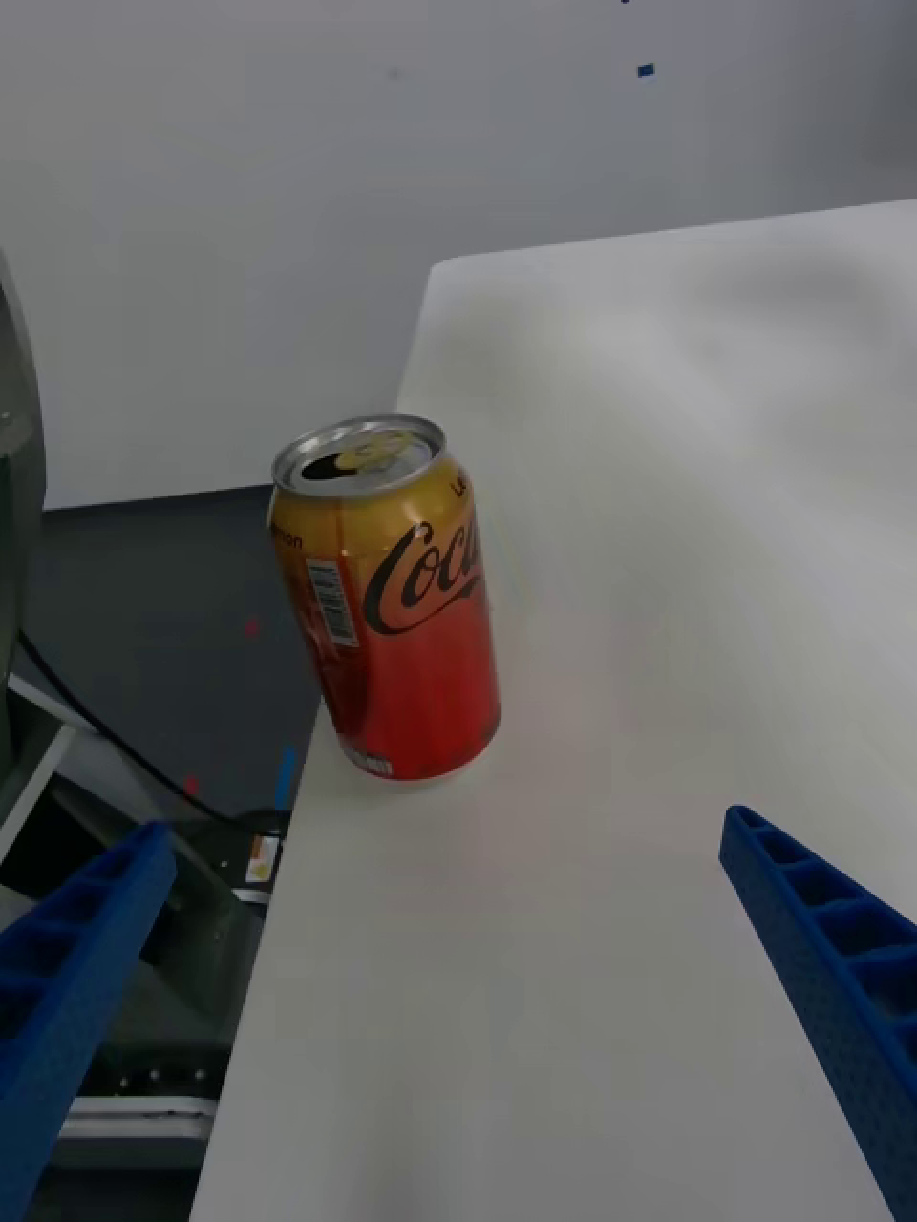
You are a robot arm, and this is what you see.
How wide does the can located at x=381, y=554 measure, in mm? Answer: Roughly 64 mm
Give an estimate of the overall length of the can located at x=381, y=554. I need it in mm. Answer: Roughly 132 mm
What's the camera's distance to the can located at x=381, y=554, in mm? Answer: Roughly 225 mm
